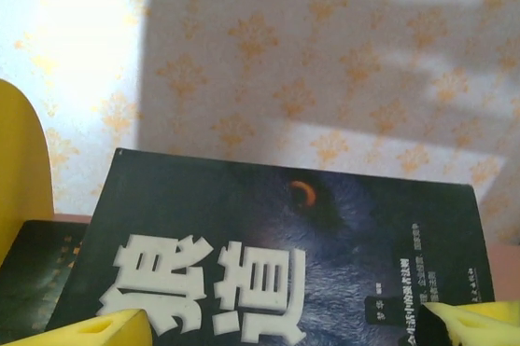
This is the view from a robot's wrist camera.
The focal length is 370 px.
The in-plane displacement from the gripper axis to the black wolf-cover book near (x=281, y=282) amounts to 3 mm left and 53 mm down.
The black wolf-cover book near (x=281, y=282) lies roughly 94 mm from the fingertips.
